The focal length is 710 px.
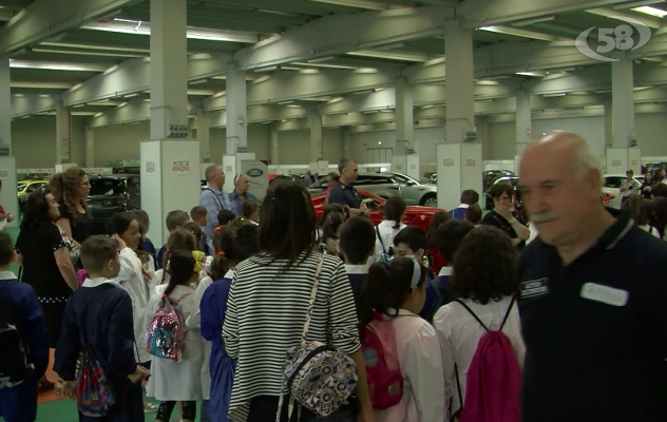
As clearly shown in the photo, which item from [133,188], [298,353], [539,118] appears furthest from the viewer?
[539,118]

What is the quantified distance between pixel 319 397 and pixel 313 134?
120 feet

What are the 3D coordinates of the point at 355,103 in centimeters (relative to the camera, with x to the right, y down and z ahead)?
(112, -554, 3653)

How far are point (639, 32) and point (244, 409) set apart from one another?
22731 mm

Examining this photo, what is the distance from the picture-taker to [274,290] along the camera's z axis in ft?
9.53

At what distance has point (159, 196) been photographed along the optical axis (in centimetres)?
1429

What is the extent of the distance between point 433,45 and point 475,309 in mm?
22537

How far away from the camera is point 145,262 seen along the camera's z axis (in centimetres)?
590

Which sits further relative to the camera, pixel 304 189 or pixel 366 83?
pixel 366 83

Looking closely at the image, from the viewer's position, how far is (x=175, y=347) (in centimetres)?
441

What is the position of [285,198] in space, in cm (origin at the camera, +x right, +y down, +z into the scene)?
(-20, -5, 299)

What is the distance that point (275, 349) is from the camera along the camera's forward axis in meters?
2.90

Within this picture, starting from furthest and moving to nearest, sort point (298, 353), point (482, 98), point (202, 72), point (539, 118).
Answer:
point (539, 118), point (482, 98), point (202, 72), point (298, 353)

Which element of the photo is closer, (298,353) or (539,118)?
(298,353)

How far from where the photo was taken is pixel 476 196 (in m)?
8.05

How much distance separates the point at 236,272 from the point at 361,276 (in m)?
0.99

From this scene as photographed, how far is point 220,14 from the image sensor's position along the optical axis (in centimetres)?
1914

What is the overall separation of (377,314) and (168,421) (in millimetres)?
2349

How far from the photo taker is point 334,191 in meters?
8.78

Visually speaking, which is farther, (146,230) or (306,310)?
(146,230)

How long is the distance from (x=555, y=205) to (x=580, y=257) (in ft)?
0.52

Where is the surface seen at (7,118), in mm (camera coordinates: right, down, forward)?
(-9842, -2791, 21344)

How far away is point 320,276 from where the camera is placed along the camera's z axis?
9.46 feet
